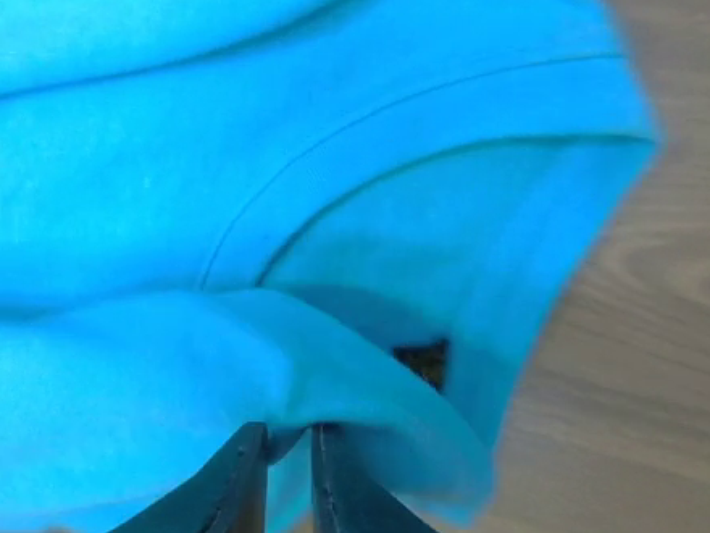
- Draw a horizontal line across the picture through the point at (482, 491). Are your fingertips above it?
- Yes
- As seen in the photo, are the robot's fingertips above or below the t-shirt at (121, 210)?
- Below
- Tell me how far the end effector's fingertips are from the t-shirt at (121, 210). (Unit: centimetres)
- About 9.0 cm
